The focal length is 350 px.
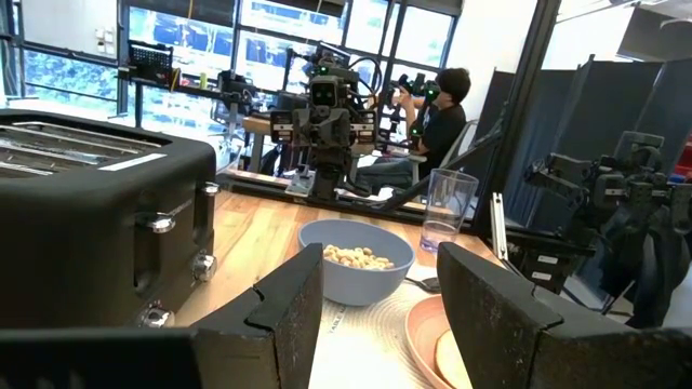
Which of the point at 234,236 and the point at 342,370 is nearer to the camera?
the point at 342,370

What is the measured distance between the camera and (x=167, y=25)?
358.0 cm

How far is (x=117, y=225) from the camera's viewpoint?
0.725 ft

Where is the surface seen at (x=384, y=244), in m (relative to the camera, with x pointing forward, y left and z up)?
(0.509, -0.051, -0.067)

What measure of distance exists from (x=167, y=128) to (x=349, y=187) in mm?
3785

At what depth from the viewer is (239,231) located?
0.57 meters

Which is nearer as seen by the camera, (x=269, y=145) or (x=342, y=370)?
(x=342, y=370)

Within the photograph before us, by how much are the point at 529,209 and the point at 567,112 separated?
0.97 m

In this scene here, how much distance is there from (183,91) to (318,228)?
3893 millimetres

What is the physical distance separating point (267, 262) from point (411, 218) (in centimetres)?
38.5

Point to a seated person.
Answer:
(439, 103)

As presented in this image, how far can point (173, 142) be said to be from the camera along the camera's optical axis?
37.2cm

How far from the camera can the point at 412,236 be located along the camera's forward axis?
71.8 centimetres

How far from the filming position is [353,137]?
0.59 meters

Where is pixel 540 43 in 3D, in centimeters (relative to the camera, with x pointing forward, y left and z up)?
(70.1, -38.5, 31.3)

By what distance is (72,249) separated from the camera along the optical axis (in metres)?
0.20

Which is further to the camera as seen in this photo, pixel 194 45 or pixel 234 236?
pixel 194 45

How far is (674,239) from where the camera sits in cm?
103.6
